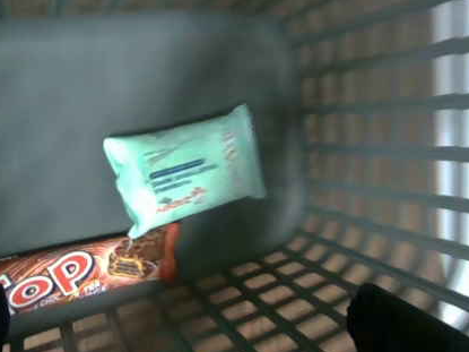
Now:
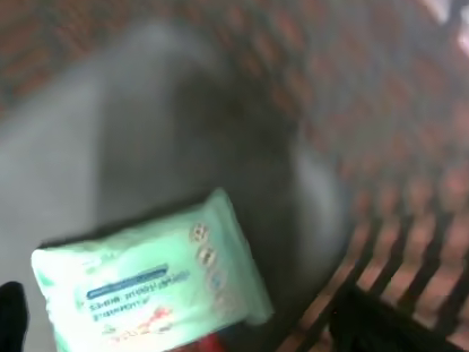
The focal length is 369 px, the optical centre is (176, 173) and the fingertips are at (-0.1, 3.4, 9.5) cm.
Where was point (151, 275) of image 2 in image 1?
[193, 164]
